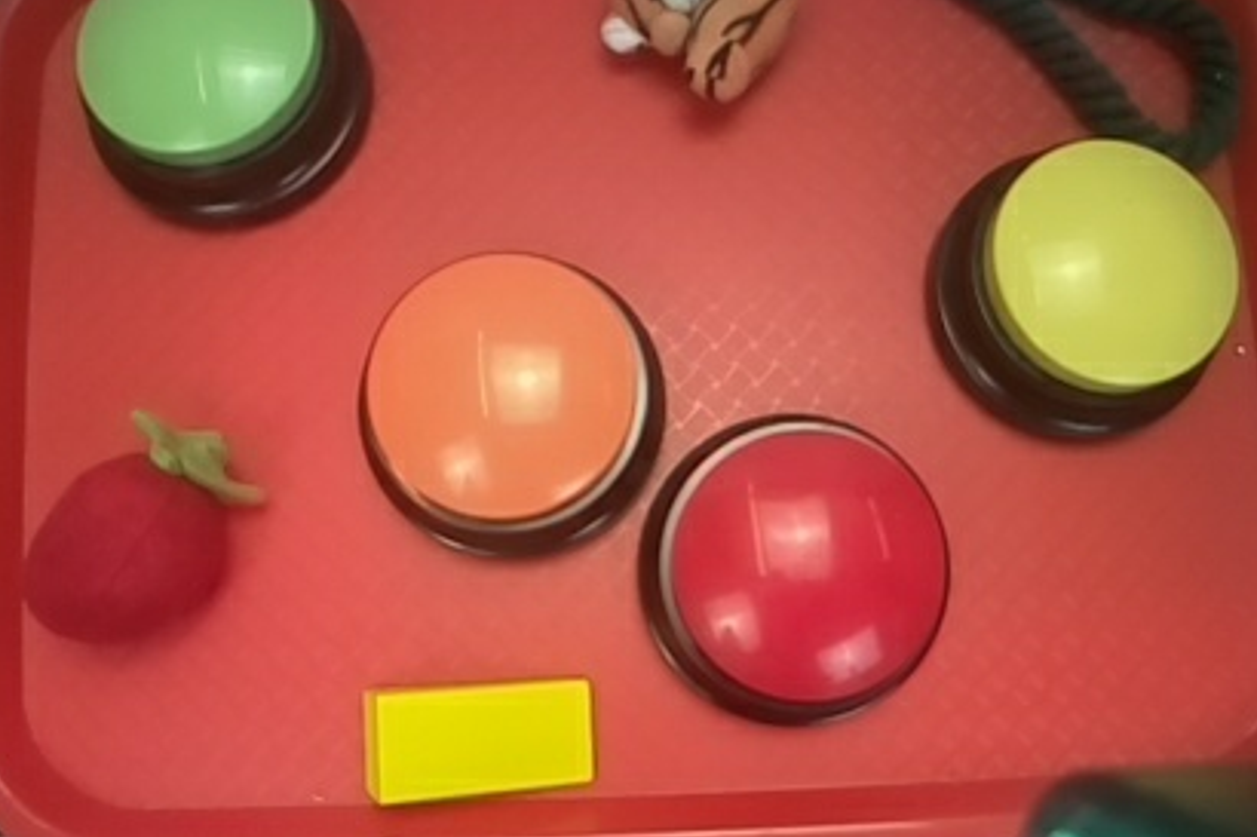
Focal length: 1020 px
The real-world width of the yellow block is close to 3.0 centimetres.
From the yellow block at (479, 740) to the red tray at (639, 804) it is 4.9 centimetres.
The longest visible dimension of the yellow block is 6.3 centimetres.
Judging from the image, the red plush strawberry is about 6.7 centimetres long.
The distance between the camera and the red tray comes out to 28.6 centimetres.
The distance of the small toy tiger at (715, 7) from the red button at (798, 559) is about 15.9 centimetres.
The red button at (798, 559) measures 8.2 centimetres across.
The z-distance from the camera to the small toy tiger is 28.3 centimetres.
